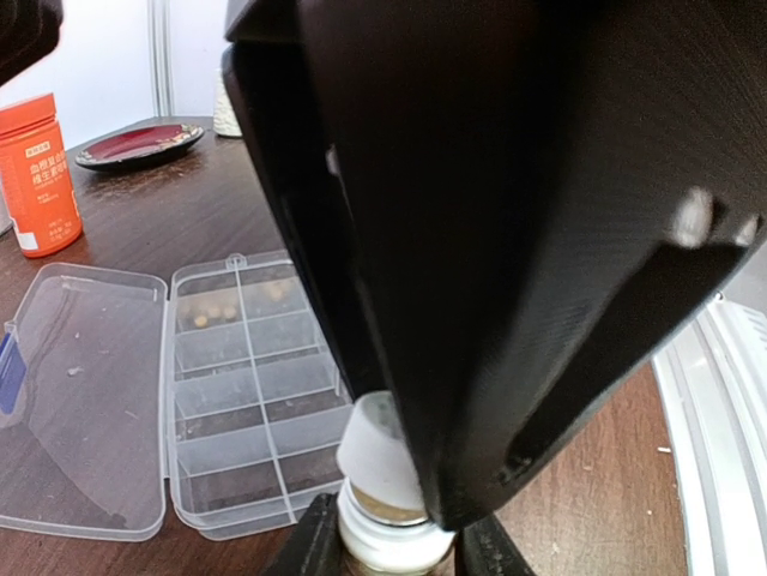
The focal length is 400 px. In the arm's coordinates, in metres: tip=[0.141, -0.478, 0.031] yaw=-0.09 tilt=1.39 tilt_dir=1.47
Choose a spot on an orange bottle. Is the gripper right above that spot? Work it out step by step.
Orange bottle: at (46, 215)
Going straight down, the gripper lands at: (392, 539)
Gap right in the picture ~ -0.237 m
Gap up in the picture ~ 0.145 m
Picture right, in the arm's axes = (cos(yaw), sin(yaw)) = (cos(-0.09), sin(-0.09)) = (0.996, -0.090)
Picture up, in the arm's axes = (-sin(yaw), cos(yaw)) = (0.090, 0.996)
Move = gap right * picture right + gap up * picture up = -0.237 * (0.996, -0.090) + 0.145 * (0.090, 0.996) = (-0.223, 0.166) m
Goal = tip + move = (0.141, -0.478) + (-0.223, 0.166) = (-0.082, -0.312) m
Length of the move = sqrt((-0.223)**2 + 0.166**2) = 0.278 m
Lined up (within 0.02 m)? 0.278 >= 0.02, so no
